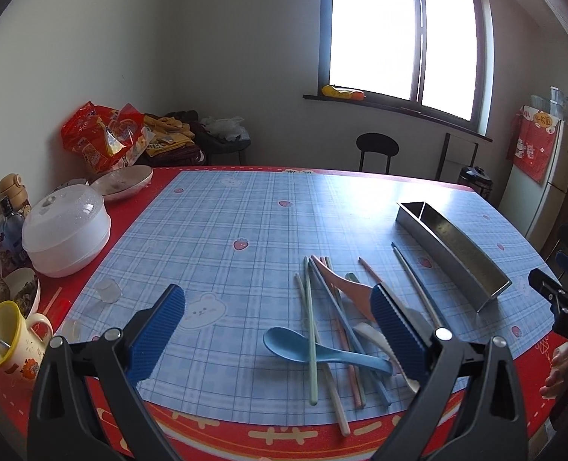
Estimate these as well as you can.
<question>closer one? the sky-blue plastic spoon located at (x=315, y=349) / the point at (x=185, y=47)
Tell me briefly.</question>
<answer>It looks like the sky-blue plastic spoon located at (x=315, y=349) is nearer.</answer>
<question>closer one? the point at (x=229, y=274) / the point at (x=453, y=252)
Tell me briefly.</question>
<answer>It looks like the point at (x=229, y=274) is nearer.</answer>
<question>closer one? the point at (x=120, y=302) / the point at (x=346, y=44)
Tell me briefly.</question>
<answer>It looks like the point at (x=120, y=302) is nearer.</answer>
<question>closer one? the point at (x=304, y=32) / the point at (x=416, y=110)
Tell me briefly.</question>
<answer>It looks like the point at (x=304, y=32) is nearer.</answer>
<question>Distance from the sky-blue plastic spoon located at (x=315, y=349) to the point at (x=304, y=32)? Tell me briefly.</question>
<answer>About 143.1 cm.</answer>
<question>What is the distance between the point at (x=185, y=47) and the point at (x=453, y=252), measured point to point? Tell me briefly.</question>
<answer>Looks like 153.8 cm.</answer>
